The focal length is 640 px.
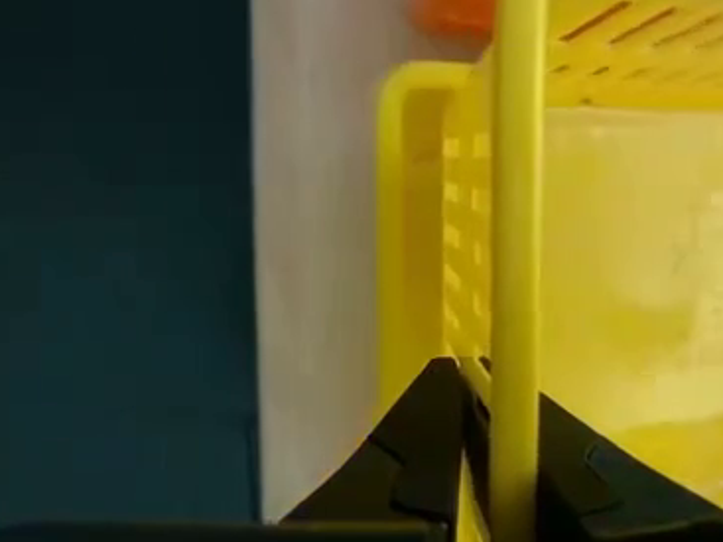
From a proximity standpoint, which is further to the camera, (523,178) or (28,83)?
(28,83)

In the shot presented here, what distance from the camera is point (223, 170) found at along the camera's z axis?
0.32 m

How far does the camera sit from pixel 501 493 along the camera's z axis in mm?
70

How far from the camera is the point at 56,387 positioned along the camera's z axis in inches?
11.97

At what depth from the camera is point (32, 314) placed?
30.3 centimetres

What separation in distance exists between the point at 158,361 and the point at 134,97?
124 millimetres

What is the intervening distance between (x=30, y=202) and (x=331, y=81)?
187 mm

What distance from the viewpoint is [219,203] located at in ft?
1.03

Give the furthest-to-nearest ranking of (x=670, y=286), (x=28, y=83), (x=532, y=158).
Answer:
(x=28, y=83), (x=670, y=286), (x=532, y=158)

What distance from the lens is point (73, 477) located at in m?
0.30

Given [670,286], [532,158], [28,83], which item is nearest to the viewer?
[532,158]

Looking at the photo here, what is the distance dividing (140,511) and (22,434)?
2.50 inches

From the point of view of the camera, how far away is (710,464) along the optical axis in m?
0.18

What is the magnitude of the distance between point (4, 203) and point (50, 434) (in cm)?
10.6

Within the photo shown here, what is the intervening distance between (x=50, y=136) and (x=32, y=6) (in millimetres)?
58

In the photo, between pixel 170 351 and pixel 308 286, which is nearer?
pixel 308 286

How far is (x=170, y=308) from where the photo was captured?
0.31 m

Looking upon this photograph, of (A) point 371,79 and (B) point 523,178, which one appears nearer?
(B) point 523,178

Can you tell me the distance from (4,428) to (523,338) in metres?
0.30

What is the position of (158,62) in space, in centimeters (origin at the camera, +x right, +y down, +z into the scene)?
(-9.5, -9.8, 31.3)

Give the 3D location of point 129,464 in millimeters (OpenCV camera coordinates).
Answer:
(-108, 91, 308)

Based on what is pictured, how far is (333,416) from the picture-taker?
18.1cm

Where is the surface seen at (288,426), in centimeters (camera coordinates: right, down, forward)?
(-2.0, 4.3, 18.0)
